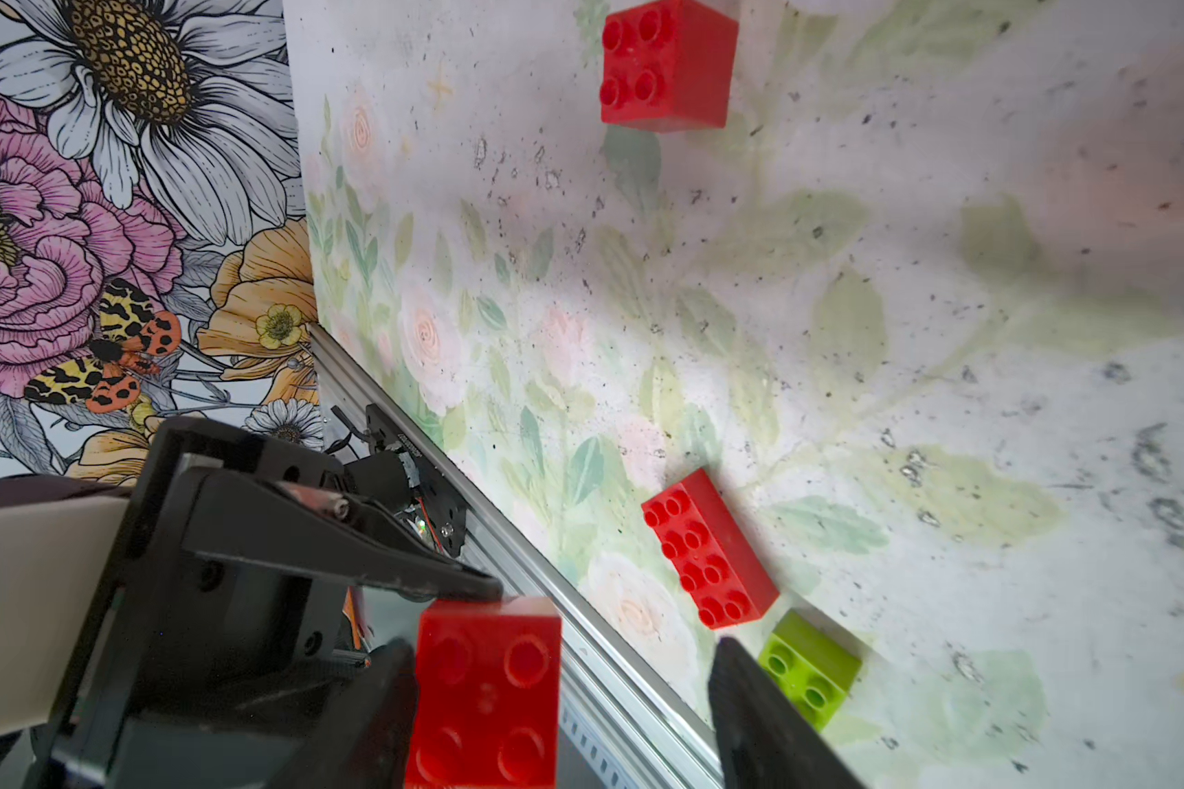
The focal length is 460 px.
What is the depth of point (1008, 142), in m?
0.128
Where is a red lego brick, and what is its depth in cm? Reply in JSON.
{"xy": [668, 43], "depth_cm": 15.4}
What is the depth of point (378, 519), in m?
0.162
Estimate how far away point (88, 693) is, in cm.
11.5
